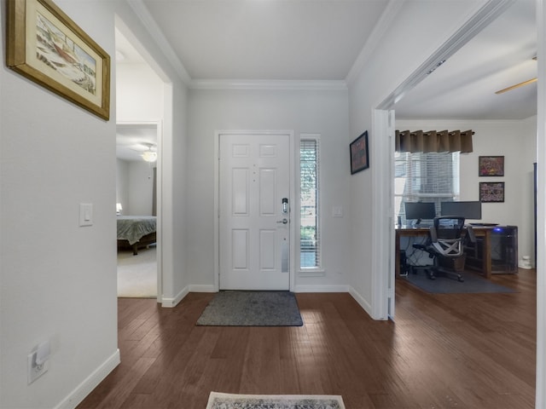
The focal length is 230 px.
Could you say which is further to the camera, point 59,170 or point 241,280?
point 241,280

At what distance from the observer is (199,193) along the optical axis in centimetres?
297

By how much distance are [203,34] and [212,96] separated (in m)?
0.85

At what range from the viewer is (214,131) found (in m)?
2.96

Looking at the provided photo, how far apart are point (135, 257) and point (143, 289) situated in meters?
2.05

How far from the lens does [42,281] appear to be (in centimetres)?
109

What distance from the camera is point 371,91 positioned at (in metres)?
2.32

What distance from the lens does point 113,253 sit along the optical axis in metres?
1.59

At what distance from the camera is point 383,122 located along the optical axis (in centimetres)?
223

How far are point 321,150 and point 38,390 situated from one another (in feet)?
9.95

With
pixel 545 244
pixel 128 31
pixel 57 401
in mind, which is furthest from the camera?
pixel 128 31

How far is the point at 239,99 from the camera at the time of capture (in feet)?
9.71

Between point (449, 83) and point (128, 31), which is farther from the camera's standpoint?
point (449, 83)

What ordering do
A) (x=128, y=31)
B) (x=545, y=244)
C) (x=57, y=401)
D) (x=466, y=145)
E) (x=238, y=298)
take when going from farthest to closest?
(x=466, y=145) → (x=238, y=298) → (x=128, y=31) → (x=57, y=401) → (x=545, y=244)

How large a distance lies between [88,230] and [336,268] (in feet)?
8.57

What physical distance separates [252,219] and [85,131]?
6.36 ft

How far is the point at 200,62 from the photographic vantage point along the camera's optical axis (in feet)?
8.44

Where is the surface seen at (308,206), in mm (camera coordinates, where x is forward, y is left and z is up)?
(3020, -471, -28)

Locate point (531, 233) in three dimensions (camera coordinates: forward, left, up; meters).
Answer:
(4.14, -4.71, -0.52)

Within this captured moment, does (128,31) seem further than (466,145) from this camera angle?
No

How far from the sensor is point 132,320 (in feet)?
7.35

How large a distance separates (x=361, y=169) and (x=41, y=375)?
283 cm

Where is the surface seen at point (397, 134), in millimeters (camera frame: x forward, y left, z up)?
(4055, -2219, 1258)
